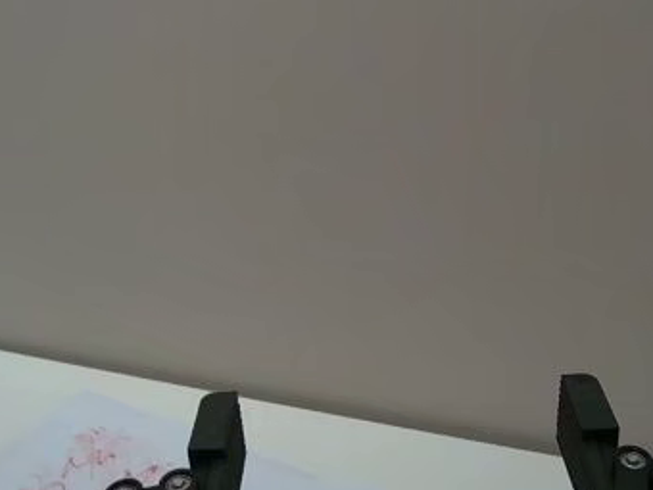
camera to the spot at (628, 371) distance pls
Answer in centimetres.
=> Roughly 40.9 cm.
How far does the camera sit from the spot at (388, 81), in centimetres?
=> The spot at (388, 81) sits about 37.8 cm away.
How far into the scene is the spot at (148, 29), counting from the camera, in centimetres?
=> Close to 40.8 cm.
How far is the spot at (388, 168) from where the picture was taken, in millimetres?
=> It's about 400 mm away.
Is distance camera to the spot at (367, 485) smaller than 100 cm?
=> Yes.
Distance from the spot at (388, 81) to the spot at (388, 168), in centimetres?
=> Around 4.7 cm, point to point.
